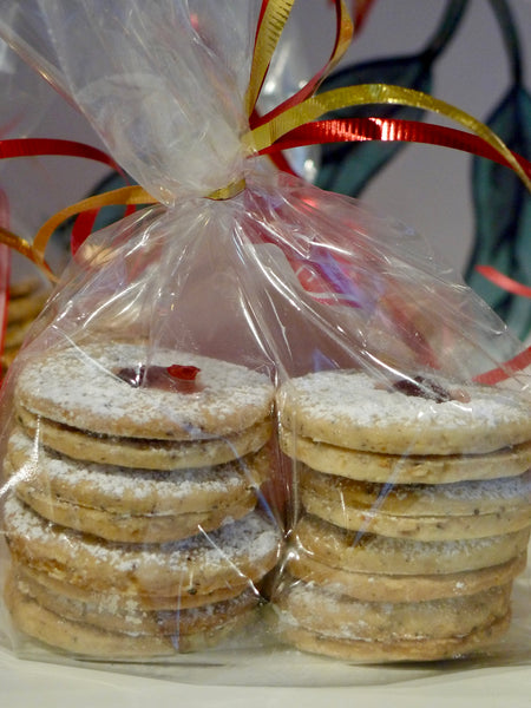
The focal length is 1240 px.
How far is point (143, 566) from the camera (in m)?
0.275
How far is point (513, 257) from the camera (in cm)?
41.3
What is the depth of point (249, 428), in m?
0.288
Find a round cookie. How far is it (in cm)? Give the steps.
Pixel: (143, 559)
Edges: (11, 550), (275, 562)
Apparent span = √((275 - 11)² + (562 - 550)²) = 264 px
True span ≈ 5.9 cm
Distance = focal length · true span / apparent span = 1240 · 5.9 / 264 = 27.7 cm
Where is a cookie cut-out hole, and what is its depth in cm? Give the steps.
Pixel: (162, 378)
Edges: (116, 374), (202, 387)
Apparent span = √((202 - 116)² + (387 - 374)²) = 87 px
True span ≈ 2.1 cm
Distance = focal length · true span / apparent span = 1240 · 2.1 / 87 = 29.9 cm
